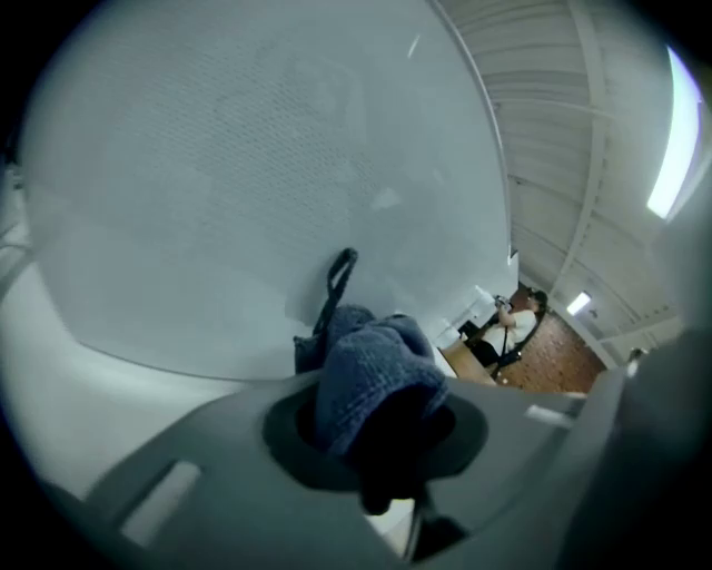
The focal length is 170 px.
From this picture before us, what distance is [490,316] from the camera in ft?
6.908

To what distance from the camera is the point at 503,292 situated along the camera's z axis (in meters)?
1.562

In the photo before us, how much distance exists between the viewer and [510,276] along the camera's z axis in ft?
4.695

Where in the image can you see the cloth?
[373,366]

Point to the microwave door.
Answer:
[245,167]
